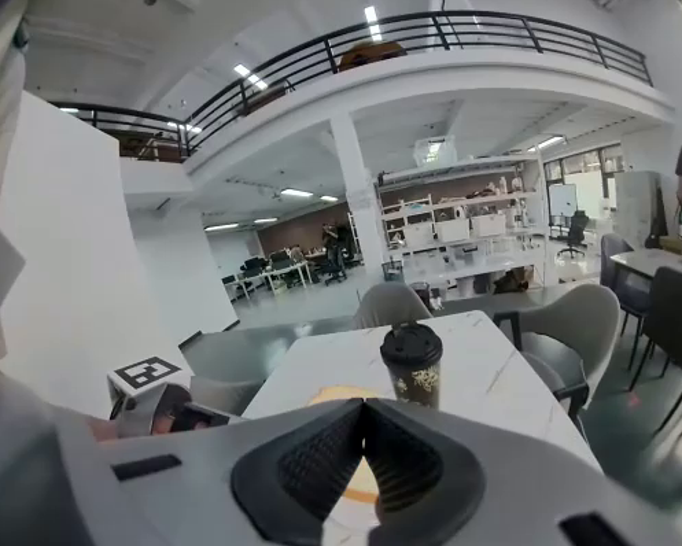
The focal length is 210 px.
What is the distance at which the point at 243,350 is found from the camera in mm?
2576

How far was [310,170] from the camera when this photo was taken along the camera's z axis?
12.046 feet

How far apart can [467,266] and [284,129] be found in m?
2.640

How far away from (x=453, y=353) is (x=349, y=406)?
470 millimetres

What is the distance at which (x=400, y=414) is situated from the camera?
73mm

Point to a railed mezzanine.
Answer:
[467,29]

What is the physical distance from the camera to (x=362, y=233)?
2.215 m

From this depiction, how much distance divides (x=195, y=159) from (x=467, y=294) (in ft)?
13.615

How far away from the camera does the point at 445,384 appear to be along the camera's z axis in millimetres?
360

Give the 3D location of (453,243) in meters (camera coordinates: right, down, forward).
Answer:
(1.209, -0.345, 2.054)

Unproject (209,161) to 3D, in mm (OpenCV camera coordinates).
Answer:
(-1839, -1581, 2538)

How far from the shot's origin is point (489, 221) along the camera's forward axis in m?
1.825

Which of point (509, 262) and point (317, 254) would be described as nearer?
point (509, 262)

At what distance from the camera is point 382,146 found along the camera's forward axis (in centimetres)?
315.1

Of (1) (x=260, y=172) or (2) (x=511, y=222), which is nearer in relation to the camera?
(2) (x=511, y=222)

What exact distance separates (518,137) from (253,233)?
246.21 inches

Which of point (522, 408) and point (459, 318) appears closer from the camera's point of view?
point (522, 408)

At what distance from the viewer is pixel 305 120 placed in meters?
2.053
